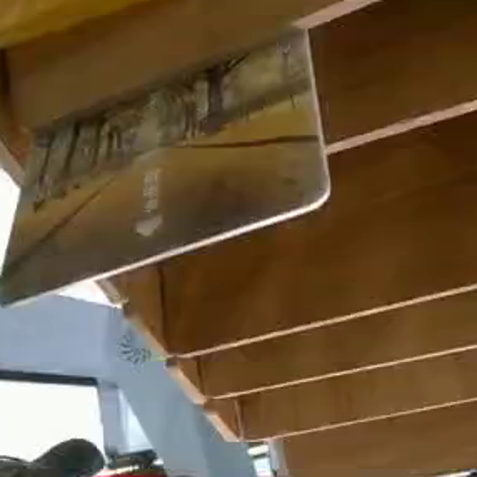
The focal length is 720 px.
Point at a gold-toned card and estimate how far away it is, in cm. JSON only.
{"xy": [169, 159], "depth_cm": 11.5}
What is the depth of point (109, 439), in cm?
437.4
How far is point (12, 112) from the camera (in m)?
0.138
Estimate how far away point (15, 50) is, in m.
0.140
